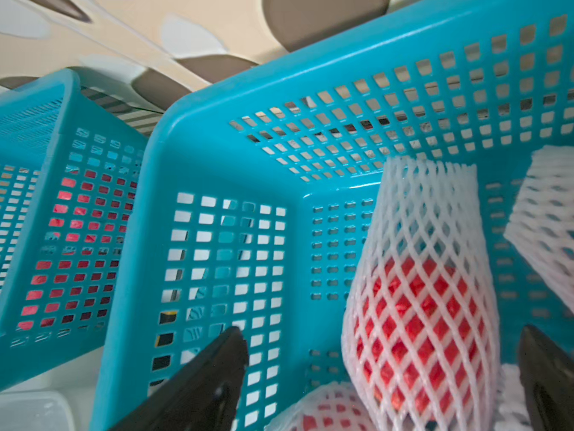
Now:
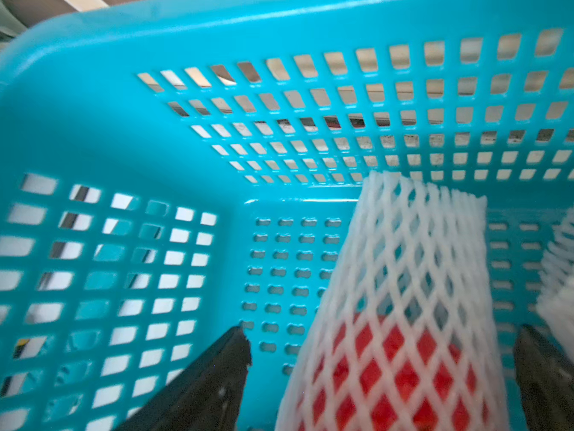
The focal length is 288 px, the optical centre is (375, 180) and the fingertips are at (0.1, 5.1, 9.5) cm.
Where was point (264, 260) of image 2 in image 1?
[322, 236]
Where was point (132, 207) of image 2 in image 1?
[234, 207]
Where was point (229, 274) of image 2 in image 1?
[299, 249]
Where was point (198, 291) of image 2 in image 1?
[281, 262]
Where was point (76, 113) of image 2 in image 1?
[198, 152]
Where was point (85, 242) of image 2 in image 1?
[212, 231]
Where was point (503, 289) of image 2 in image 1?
[499, 232]
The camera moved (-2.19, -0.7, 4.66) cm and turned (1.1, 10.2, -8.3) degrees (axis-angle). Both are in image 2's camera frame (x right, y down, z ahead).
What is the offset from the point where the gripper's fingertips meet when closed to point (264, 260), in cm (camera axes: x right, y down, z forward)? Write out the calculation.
Same point in image 1: (322, 236)
Lens distortion: small
Without the rotation = (322, 236) rotated by (-1.1, -10.2, 8.3) degrees = (258, 232)
Disparity in y = 232 − 260 = -28 px
Pixels from centre = 232 − 180 = 52 px
Depth = (focal length × move down − pixels from centre × move ahead) / disparity = (288 × (-0.7) − 52 × 4.66) / (-28) = (-201.6 − 242.32) / (-28) = -443.92 / (-28) = 15.9 cm
Right of the camera ≈ -6.1 cm
Down from the camera ≈ 4.1 cm
From the fingertips = (right, down, depth) − fingertips = (-6.1, 4.1, 15.9) − (0.1, 5.1, 9.5) = (-6.2, -1.0, 6.4) cm
If I closed now, would that point be between the fingertips? no
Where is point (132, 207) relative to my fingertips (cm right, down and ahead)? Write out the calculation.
Same point in image 1: (234, 207)
Lens distortion: small
Without the rotation = (234, 207) rotated by (-1.1, -10.2, 8.3) degrees = (160, 189)
Disparity in x = 160 − 132 = 28 px
Pixels from centre = 160 − 375 = -215 px
Depth = (focal length × move right − pixels from centre × move ahead) / disparity = (288 × (-2.19) − (-215) × 4.66) / 28 = (-630.72 − (-1001.9)) / 28 = 371.18 / 28 = 13.3 cm
Right of the camera = (x − centre x) × depth / focal length = (132 − 375) × 13.3 / 288 = -11.2 cm
Down from the camera = (y − centre y) × depth / focal length = (207 − 180) × 13.3 / 288 = 1.2 cm
From the fingertips = (right, down, depth) − fingertips = (-11.2, 1.2, 13.3) − (0.1, 5.1, 9.5) = (-11.3, -3.9, 3.8) cm
If I closed now, would that point be between the fingertips? no
